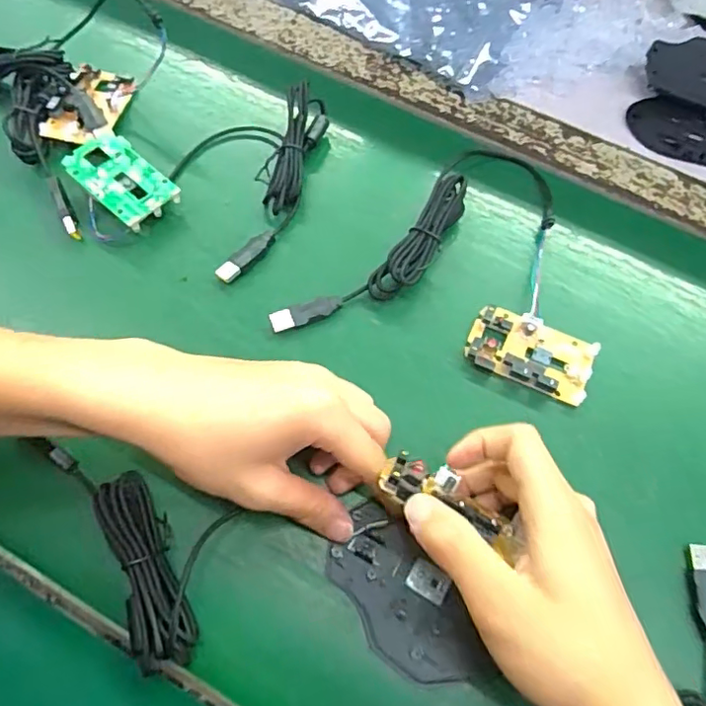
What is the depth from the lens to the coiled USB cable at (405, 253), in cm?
38.8
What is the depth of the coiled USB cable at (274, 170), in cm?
40.7
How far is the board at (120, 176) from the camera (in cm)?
39.9
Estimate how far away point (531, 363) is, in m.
0.359
